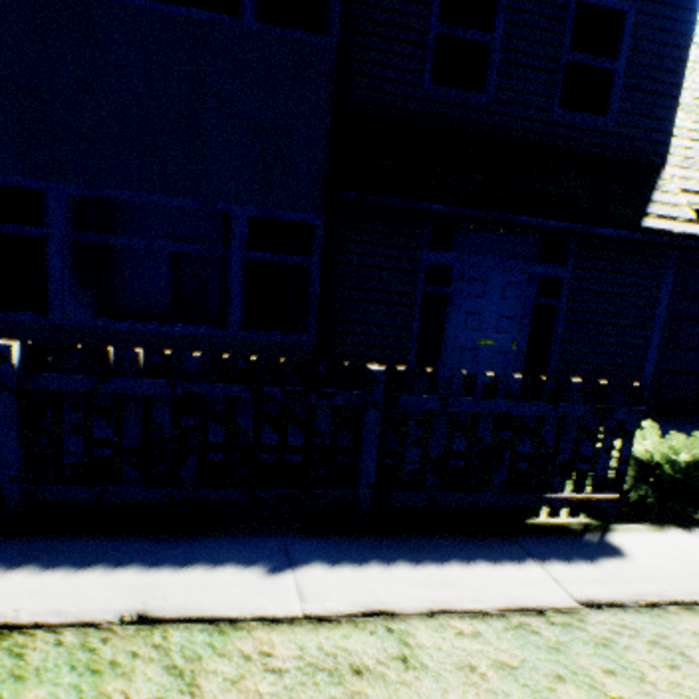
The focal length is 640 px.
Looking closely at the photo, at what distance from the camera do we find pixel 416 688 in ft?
9.28

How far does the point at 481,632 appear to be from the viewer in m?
3.36

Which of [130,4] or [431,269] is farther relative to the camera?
[431,269]

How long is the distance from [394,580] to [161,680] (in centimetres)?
162

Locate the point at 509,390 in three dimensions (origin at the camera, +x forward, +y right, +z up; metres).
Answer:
(5.09, 1.30, -0.36)

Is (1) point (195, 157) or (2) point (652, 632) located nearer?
(2) point (652, 632)

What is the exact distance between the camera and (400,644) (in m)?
3.18

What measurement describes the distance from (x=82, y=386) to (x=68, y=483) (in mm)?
731

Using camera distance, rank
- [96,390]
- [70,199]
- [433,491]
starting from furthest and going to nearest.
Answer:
[70,199], [433,491], [96,390]

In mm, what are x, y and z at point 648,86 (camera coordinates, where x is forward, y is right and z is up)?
(10134, 4572, 3900)

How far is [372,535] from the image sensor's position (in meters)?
4.60

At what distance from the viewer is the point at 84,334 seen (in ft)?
26.3

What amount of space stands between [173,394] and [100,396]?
49 cm

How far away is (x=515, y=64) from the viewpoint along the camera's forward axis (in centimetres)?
971

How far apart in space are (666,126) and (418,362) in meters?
5.30

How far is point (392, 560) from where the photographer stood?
4194 millimetres

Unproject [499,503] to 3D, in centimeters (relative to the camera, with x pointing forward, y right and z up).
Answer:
(518, 127, -132)

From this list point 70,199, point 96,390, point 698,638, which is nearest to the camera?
point 698,638

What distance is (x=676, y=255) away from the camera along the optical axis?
10.6 metres

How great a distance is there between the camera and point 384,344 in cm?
991

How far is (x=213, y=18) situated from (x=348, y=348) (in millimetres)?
4414

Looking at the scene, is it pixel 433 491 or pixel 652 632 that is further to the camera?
pixel 433 491

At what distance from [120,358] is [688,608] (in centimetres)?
679
